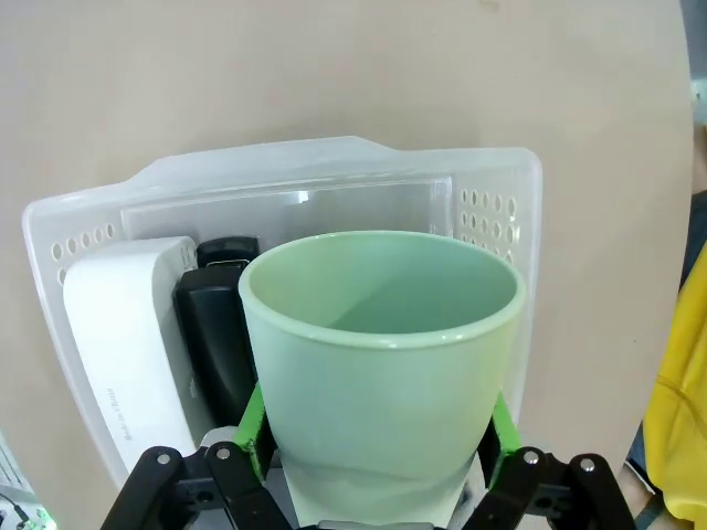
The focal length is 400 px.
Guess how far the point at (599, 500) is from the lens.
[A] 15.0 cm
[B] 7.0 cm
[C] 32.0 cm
[B] 7.0 cm

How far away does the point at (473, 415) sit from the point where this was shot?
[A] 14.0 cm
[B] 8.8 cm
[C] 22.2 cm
[B] 8.8 cm

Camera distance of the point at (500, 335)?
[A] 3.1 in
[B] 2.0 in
[A] 3.1 in

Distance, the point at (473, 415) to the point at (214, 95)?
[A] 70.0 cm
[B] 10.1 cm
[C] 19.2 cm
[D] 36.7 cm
[C] 19.2 cm

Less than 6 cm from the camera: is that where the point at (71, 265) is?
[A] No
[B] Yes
[A] No

